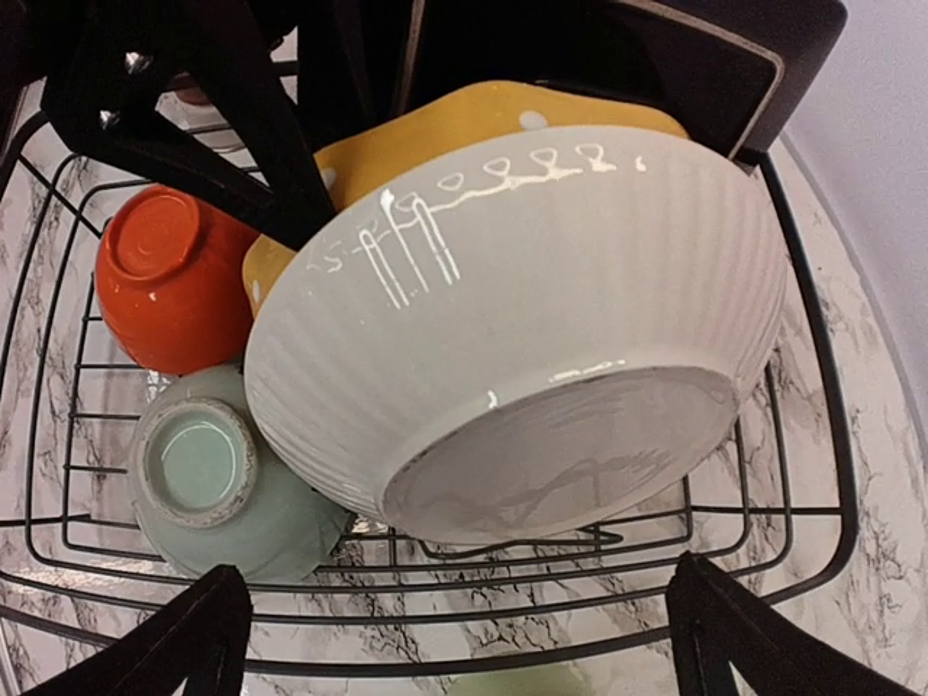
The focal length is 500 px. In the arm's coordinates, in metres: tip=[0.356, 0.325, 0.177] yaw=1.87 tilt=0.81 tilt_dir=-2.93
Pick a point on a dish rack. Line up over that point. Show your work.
Dish rack: at (398, 586)
Where the gripper would land: (431, 548)
Offset right in the image ≈ -0.017 m
Offset up in the image ≈ -0.021 m
Image right, in the arm's axes = (cos(yaw), sin(yaw)) = (cos(1.87), sin(1.87)) = (-0.295, 0.956)
Image up, in the arm's axes = (-sin(yaw), cos(yaw)) = (-0.956, -0.295)
Move = offset right * image right + offset up * image up = -0.017 * (-0.295, 0.956) + (-0.021) * (-0.956, -0.295) = (0.025, -0.010) m
New position = tip + move = (0.356, 0.325) + (0.025, -0.010) = (0.381, 0.315) m
Length of the move = sqrt(0.025^2 + (-0.010)^2) = 0.027 m
Lined up before the move (within 0.02 m)? 0.027 >= 0.02, so no
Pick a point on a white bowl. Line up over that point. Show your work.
White bowl: at (514, 344)
Where the gripper would land: (431, 548)
Offset right in the image ≈ 0.011 m
Offset up in the image ≈ 0.052 m
Image right, in the arm's axes = (cos(yaw), sin(yaw)) = (cos(1.87), sin(1.87)) = (-0.295, 0.956)
Image up, in the arm's axes = (-sin(yaw), cos(yaw)) = (-0.956, -0.295)
Move = offset right * image right + offset up * image up = 0.011 * (-0.295, 0.956) + 0.052 * (-0.956, -0.295) = (-0.053, -0.005) m
New position = tip + move = (0.356, 0.325) + (-0.053, -0.005) = (0.303, 0.320) m
Length of the move = sqrt((-0.053)^2 + (-0.005)^2) = 0.053 m
Lined up before the move (within 0.02 m)? 0.053 >= 0.02, so no
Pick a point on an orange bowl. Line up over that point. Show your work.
Orange bowl: at (171, 296)
Where the gripper would land: (431, 548)
Offset right in the image ≈ -0.132 m
Offset up in the image ≈ 0.115 m
Image right, in the arm's axes = (cos(yaw), sin(yaw)) = (cos(1.87), sin(1.87)) = (-0.295, 0.956)
Image up, in the arm's axes = (-sin(yaw), cos(yaw)) = (-0.956, -0.295)
Move = offset right * image right + offset up * image up = -0.132 * (-0.295, 0.956) + 0.115 * (-0.956, -0.295) = (-0.071, -0.160) m
New position = tip + move = (0.356, 0.325) + (-0.071, -0.160) = (0.285, 0.165) m
Length of the move = sqrt((-0.071)^2 + (-0.160)^2) = 0.175 m
Lined up before the move (within 0.02 m)? 0.175 >= 0.02, so no
